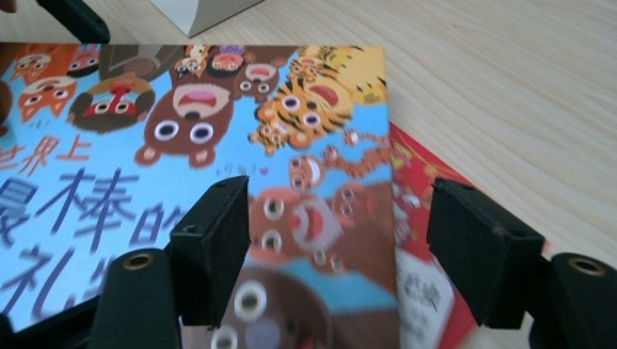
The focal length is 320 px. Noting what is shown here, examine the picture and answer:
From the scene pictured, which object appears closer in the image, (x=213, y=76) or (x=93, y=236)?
(x=93, y=236)

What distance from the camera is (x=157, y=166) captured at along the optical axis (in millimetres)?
145

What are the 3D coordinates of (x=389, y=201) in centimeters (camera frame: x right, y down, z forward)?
(3.4, 1.1, 13.3)

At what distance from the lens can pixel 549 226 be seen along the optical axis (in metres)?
0.155

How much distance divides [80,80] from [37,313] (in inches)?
4.89

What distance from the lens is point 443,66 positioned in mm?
217

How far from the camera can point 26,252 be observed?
0.418ft

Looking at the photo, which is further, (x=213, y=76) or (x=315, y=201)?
(x=213, y=76)

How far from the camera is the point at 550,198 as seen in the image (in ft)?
0.532

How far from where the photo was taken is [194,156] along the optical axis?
0.485 feet

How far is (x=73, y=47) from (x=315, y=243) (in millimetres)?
192

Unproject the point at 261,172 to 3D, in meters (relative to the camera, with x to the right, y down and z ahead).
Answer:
(-0.021, -0.001, 0.141)

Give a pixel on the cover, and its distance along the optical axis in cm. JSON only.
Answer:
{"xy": [320, 211], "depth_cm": 13.1}

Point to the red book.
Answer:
(422, 218)

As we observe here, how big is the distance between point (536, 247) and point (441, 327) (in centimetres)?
6.8

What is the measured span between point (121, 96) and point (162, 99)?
0.023 m

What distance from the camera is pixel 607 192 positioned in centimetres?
16.2

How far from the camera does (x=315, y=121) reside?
15.5 cm
